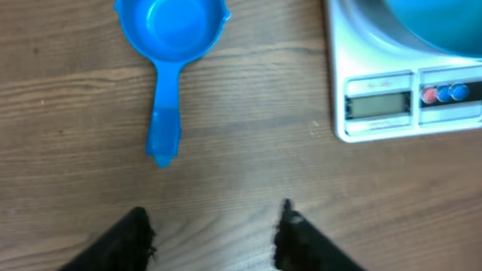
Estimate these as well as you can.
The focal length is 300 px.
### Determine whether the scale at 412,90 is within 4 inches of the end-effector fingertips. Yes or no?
no

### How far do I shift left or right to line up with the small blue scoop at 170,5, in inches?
1.8 inches left

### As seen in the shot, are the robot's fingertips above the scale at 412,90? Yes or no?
no

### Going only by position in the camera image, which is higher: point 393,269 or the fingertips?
the fingertips

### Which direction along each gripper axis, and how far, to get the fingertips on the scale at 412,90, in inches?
7.2 inches right, 1.1 inches down and 7.7 inches forward

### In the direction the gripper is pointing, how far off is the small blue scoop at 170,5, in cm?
approximately 22.9 centimetres

